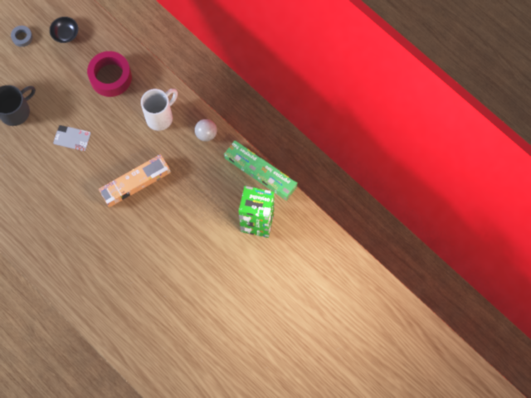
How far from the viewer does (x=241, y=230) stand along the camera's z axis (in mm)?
2645

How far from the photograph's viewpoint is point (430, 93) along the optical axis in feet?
7.988

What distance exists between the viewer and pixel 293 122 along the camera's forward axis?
341.1 cm

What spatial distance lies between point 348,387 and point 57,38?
3.915 ft

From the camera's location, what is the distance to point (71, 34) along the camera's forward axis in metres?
2.827

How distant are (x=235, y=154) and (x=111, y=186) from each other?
12.71 inches

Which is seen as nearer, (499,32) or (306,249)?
(306,249)

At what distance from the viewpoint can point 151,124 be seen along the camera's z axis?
272.1 cm

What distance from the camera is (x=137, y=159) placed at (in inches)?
107.38

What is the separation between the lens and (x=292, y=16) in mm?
2727

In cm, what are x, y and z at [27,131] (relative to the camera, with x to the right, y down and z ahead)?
(-62.0, -17.6, 275.2)

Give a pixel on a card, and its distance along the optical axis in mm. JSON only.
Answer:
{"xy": [71, 138], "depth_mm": 2745}

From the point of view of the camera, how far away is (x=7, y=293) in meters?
3.272

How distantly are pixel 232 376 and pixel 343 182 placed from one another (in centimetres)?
99.9

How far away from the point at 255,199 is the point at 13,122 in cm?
70.0

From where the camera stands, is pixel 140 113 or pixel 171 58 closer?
pixel 140 113

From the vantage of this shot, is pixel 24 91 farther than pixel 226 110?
No

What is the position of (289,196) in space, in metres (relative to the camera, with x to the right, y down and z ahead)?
(0.062, -0.007, 2.690)
